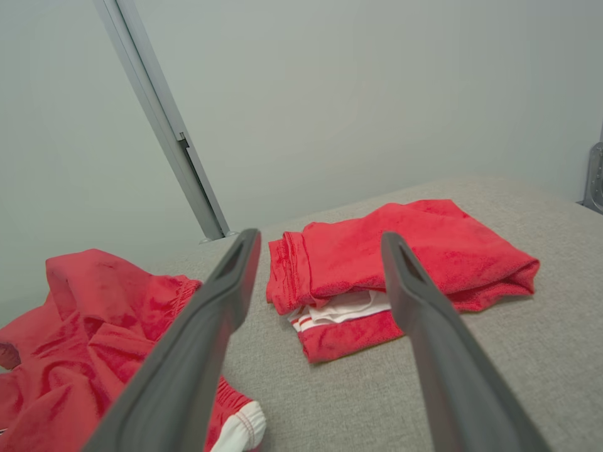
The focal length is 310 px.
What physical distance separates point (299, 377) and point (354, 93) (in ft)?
1.964

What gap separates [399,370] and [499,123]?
719mm

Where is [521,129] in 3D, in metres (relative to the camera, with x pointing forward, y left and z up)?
(0.701, -0.535, 0.236)

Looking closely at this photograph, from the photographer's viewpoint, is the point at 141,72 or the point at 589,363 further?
the point at 141,72

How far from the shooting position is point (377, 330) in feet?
0.764

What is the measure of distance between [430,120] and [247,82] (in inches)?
16.44

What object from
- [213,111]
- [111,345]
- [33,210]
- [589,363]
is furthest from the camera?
[33,210]

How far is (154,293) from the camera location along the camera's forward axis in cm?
33.0

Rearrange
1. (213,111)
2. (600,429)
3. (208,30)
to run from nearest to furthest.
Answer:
(600,429) → (208,30) → (213,111)

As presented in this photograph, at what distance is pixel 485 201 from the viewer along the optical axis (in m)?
0.379

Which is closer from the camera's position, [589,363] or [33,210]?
[589,363]

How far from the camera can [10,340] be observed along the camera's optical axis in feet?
1.007

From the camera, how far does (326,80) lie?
2.106 ft

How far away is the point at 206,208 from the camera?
772 mm

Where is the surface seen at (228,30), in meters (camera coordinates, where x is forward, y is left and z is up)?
(0.595, 0.141, 0.381)

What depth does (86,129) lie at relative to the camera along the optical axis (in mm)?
669

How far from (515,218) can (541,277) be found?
0.338 feet

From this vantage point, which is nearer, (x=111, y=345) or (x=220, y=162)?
(x=111, y=345)

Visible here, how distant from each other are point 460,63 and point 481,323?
62.7 centimetres

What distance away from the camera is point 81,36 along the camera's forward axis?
591mm

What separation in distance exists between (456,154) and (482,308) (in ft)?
1.977

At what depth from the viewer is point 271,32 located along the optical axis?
0.600 metres

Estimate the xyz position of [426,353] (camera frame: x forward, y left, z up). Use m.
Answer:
(0.069, -0.029, -0.029)
